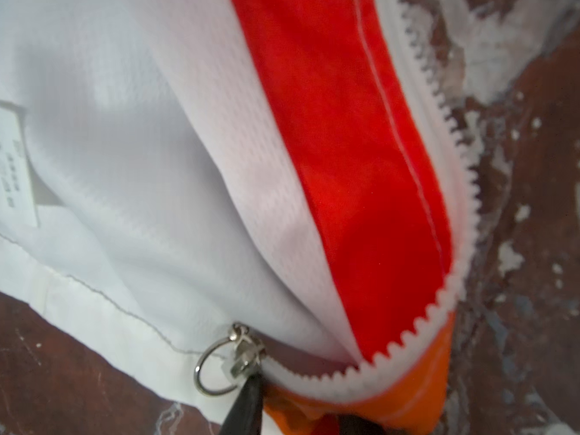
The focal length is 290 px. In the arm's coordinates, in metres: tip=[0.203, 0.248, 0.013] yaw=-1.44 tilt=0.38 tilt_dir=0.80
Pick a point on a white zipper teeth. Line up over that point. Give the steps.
White zipper teeth: at (352, 386)
Spot straight below the gripper: (294, 389)
Error right in the picture ≈ 0.018 m
Error up in the picture ≈ 0.014 m
Picture right, in the arm's axes = (cos(yaw), sin(yaw)) = (cos(-1.44), sin(-1.44)) = (0.130, -0.991)
Picture up, in the arm's axes = (-sin(yaw), cos(yaw)) = (0.991, 0.130)
Move = error right · picture right + error up · picture up = 0.018 · (0.130, -0.991) + 0.014 · (0.991, 0.130) = (0.016, -0.016) m
Goal = tip + move = (0.203, 0.248) + (0.016, -0.016) = (0.219, 0.232) m
Length of the move = √(0.016² + (-0.016)²) = 0.023 m
Already lined up (within 0.02 m)? 0.023 ≥ 0.02, so no
